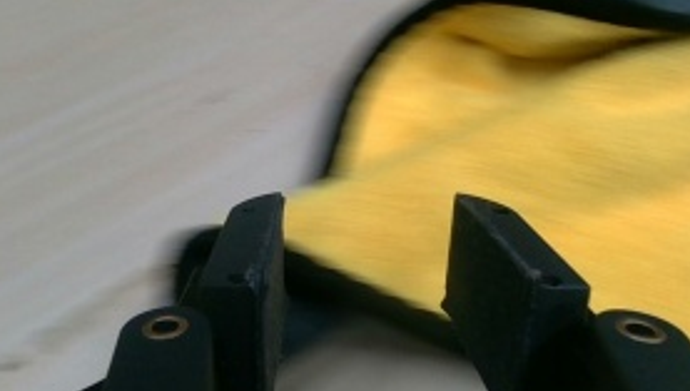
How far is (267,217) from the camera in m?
0.09

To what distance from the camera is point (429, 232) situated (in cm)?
17.7

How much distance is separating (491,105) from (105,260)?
0.15 metres

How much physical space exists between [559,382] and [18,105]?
0.23 metres

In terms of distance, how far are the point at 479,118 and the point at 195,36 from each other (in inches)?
5.23

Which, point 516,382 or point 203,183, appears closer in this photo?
point 516,382

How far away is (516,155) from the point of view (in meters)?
0.20

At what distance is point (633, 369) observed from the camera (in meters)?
0.06

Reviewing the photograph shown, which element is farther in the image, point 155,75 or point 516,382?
point 155,75

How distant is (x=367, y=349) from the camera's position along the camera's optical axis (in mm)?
163

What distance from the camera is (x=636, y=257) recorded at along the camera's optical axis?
0.18 meters

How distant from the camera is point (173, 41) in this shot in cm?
24.4

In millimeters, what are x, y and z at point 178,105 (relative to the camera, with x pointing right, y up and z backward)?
(-69, 37, -220)

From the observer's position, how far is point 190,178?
198mm

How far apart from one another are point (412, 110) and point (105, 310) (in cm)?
13.1

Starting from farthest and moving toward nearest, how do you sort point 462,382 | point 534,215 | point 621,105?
point 621,105 → point 534,215 → point 462,382

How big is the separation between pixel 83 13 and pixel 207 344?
0.801 feet

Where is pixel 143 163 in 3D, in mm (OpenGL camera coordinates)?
(-77, 12, -202)

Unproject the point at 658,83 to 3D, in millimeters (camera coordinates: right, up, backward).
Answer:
(124, 44, -219)

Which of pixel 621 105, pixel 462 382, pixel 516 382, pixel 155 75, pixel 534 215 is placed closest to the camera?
pixel 516 382

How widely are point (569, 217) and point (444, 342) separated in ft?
0.21

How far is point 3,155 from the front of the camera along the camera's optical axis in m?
0.20
